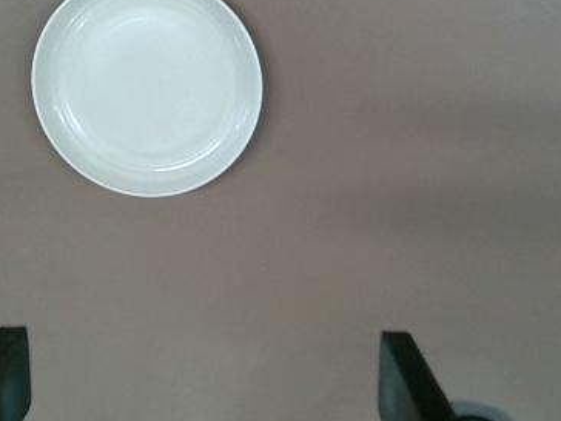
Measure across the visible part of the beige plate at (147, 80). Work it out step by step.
Real span ≈ 20.0 cm
Opposite edges: (31, 84), (262, 84)
Apparent span = 262 - 31 = 231 px
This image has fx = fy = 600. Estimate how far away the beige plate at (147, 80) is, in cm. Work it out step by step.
Distance from the camera = focal length · real span / apparent span = 600 · 20.0 / 231 = 51.9 cm
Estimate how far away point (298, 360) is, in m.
0.61
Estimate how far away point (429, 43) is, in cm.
52.8
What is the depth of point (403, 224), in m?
0.57
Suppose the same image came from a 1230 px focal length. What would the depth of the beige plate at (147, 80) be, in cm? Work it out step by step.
Distance from the camera = focal length · real span / apparent span = 1230 · 20.0 / 231 = 106.5 cm
